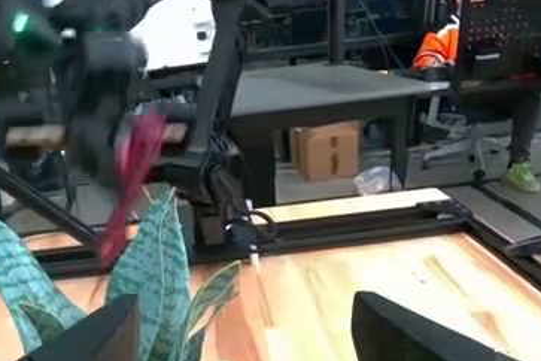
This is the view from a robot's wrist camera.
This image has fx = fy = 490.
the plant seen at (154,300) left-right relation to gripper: left
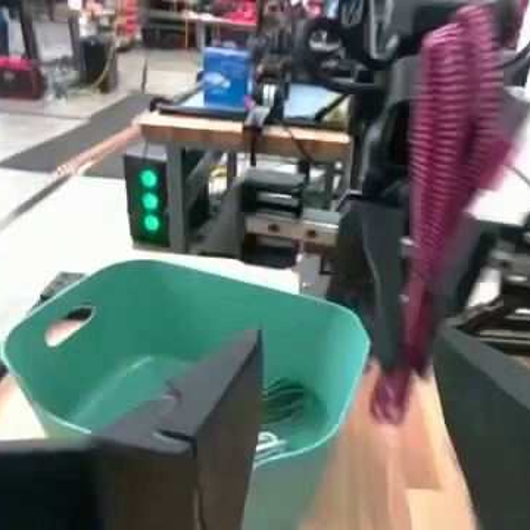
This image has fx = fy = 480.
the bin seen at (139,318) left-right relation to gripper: left
